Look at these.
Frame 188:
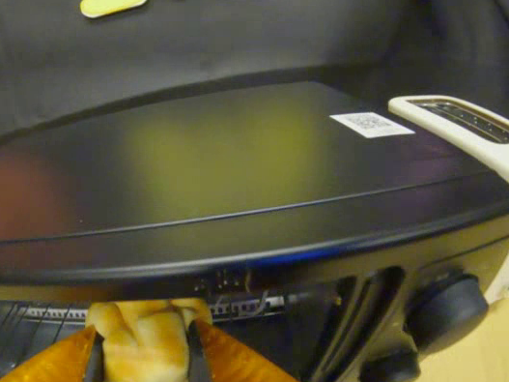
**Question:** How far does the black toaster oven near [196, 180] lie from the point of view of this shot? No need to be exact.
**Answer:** 0.11 meters

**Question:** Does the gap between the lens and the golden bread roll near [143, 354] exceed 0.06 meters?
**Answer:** yes

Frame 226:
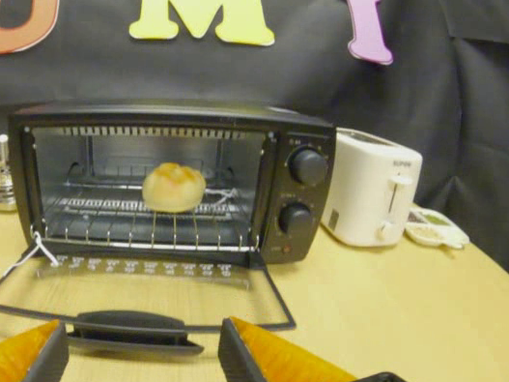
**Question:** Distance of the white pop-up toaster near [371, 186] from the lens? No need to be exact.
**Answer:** 0.42 meters

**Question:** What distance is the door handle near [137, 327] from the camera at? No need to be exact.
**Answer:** 0.19 meters

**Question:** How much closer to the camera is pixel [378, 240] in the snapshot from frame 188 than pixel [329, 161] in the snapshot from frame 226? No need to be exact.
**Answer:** 0.24 meters

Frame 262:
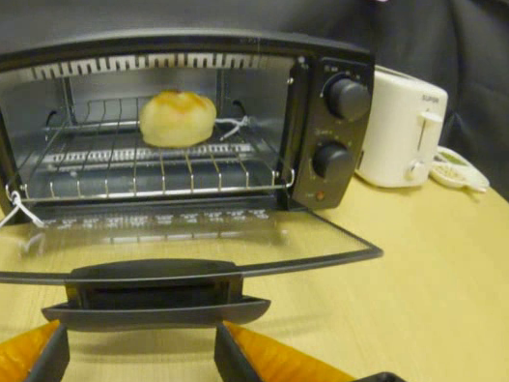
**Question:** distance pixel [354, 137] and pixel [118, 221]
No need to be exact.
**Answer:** 0.23 meters

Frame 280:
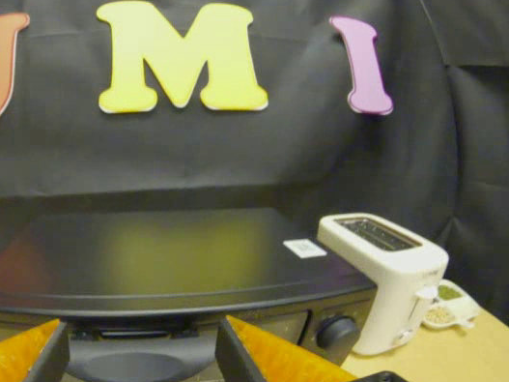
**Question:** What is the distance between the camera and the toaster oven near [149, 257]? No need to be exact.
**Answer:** 0.25 meters

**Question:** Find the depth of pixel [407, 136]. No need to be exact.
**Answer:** 0.84 meters

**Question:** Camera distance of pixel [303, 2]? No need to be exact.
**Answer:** 0.70 meters

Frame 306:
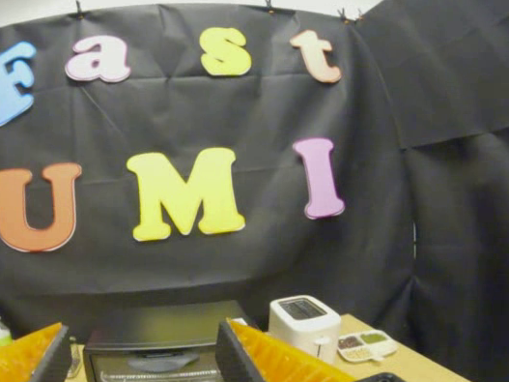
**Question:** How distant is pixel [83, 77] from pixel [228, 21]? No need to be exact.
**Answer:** 0.67 meters

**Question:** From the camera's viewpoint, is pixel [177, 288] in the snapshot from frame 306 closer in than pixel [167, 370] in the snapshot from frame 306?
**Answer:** no

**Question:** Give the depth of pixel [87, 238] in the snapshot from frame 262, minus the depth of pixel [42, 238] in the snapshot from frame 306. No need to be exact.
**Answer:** -0.51 meters

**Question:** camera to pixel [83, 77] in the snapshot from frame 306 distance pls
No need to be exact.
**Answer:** 0.92 meters

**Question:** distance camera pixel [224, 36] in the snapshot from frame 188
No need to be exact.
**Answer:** 0.43 meters

